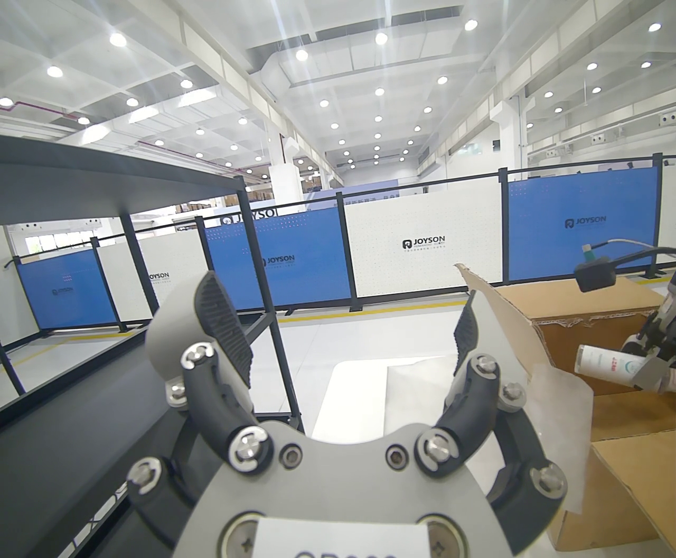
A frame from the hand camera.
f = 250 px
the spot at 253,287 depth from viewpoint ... 2.66 meters
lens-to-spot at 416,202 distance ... 2.32 meters
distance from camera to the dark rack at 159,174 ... 0.38 meters
